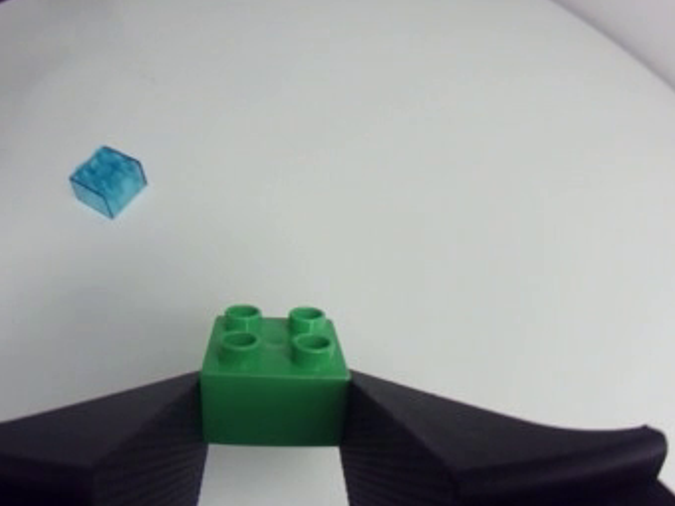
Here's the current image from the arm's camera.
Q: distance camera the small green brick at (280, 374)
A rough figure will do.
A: I'd say 4 inches.
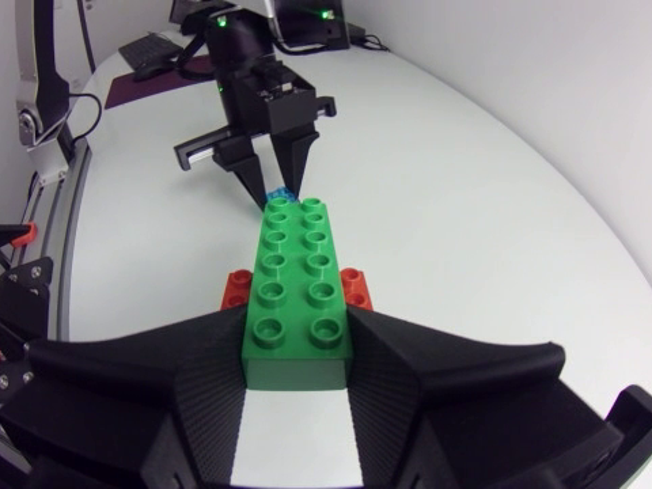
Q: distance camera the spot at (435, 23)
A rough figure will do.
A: I'd say 27 inches.
